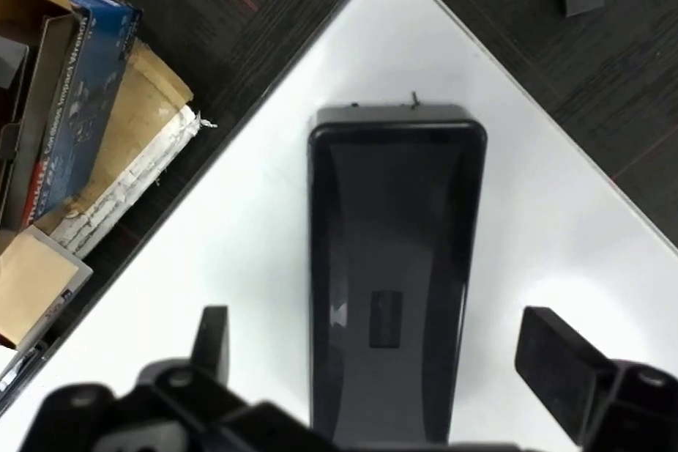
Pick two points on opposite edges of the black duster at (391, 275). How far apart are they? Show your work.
Actual size ≈ 4.8 cm
Edges: (310, 275), (468, 275)
Apparent size = 468 - 310 = 158 px
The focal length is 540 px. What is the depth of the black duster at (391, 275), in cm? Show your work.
Distance = focal length * actual size / apparent size = 540 * 4.8 / 158 = 16.4 cm
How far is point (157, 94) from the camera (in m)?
1.051
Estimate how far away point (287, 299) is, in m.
0.195
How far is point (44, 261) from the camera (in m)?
0.934
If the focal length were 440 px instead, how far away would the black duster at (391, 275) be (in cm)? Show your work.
Distance = focal length * actual size / apparent size = 440 * 4.8 / 158 = 13.4 cm
